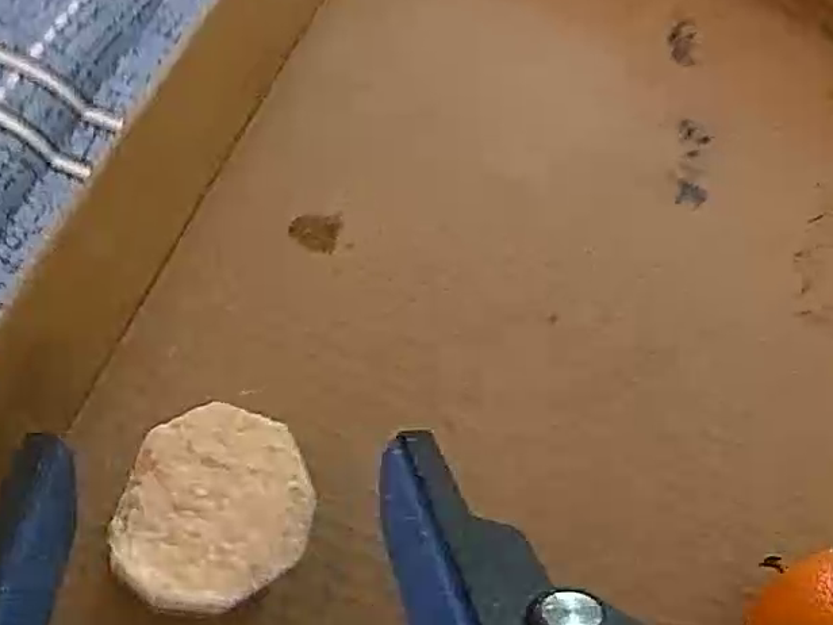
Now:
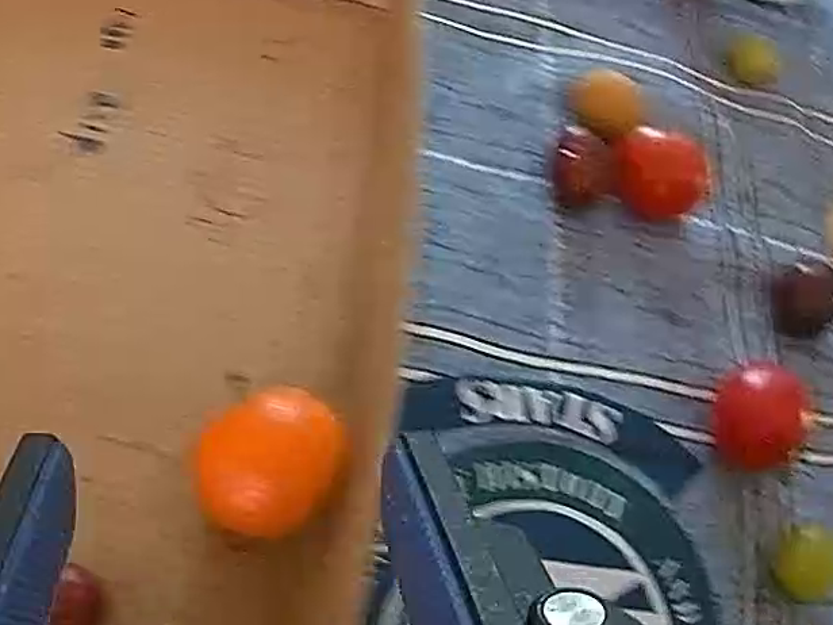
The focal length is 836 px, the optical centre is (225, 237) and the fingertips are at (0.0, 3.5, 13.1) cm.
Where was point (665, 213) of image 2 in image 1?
out of view
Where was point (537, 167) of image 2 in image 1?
out of view
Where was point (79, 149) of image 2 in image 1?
[678, 195]
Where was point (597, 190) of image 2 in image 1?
out of view
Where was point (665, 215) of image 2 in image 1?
out of view
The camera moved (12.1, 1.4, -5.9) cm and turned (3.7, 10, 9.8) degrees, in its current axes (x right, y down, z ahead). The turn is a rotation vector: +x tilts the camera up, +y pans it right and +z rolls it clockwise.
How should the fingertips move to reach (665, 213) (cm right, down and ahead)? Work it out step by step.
Same point in image 1: out of view, so can't triangulate
Estimated depth ~ 25.4 cm
Right of the camera ~ 14.9 cm
Down from the camera ~ -0.8 cm
From the fingertips = (right, down, depth) - fingertips = (14.9, -0.8, 25.4) - (0.0, 3.5, 13.1) = (14.9, -4.3, 12.3) cm
If I closed now, would that point be between the fingertips? no
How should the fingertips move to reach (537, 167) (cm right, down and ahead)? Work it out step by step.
Same point in image 1: out of view, so can't triangulate
Estimated depth ~ 27.3 cm
Right of the camera ~ 10.8 cm
Down from the camera ~ -2.4 cm
From the fingertips = (right, down, depth) - fingertips = (10.8, -2.4, 27.3) - (0.0, 3.5, 13.1) = (10.8, -5.9, 14.2) cm
If I closed now, would that point be between the fingertips? no
